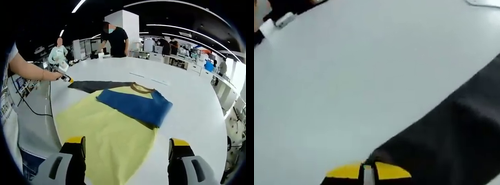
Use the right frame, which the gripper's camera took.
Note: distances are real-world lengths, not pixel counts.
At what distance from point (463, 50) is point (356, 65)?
18.2cm

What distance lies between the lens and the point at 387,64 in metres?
0.22

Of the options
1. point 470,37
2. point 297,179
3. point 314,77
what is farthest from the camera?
point 314,77

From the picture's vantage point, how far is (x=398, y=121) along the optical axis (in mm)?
164

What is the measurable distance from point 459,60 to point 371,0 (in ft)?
1.38

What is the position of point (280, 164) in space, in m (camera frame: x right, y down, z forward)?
(-0.147, 0.109, 0.169)

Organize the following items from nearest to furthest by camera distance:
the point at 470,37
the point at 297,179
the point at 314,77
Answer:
the point at 297,179, the point at 470,37, the point at 314,77

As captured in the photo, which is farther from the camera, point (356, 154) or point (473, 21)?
point (473, 21)

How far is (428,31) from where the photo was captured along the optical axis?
25.0 centimetres

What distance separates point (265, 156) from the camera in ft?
0.61

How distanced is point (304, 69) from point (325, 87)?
0.11 metres

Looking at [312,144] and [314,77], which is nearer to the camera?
[312,144]

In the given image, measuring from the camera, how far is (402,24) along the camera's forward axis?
0.950 feet

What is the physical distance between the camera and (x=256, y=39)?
0.70m

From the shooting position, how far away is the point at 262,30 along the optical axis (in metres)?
0.68

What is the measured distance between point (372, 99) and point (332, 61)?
13.6 cm

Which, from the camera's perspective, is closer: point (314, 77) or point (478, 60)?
point (478, 60)

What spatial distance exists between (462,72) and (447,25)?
0.431ft

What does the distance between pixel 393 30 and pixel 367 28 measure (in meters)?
0.07

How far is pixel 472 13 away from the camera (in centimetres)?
26.7

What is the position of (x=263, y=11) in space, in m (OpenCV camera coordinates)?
(-2.021, -1.553, 1.780)

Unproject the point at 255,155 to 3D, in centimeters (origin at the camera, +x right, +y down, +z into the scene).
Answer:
(-23.4, 11.9, 19.1)

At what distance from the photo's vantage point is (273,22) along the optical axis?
2.354 feet
